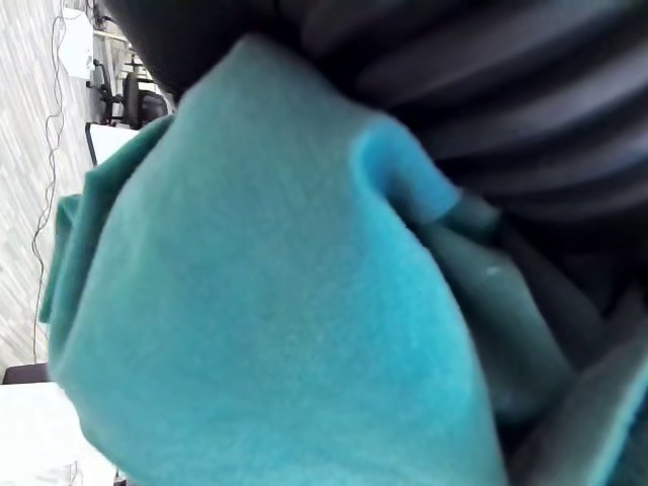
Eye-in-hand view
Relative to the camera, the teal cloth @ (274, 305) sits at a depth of 58 millimeters.
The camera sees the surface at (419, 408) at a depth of 59 millimeters.
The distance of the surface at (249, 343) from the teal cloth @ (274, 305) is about 9 millimeters.
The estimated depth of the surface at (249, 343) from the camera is 59 millimeters.
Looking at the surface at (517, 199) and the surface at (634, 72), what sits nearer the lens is the surface at (634, 72).
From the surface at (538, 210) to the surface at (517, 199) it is 5 millimeters.
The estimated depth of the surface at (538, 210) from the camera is 64 millimeters.
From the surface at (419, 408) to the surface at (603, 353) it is 40 millimeters.
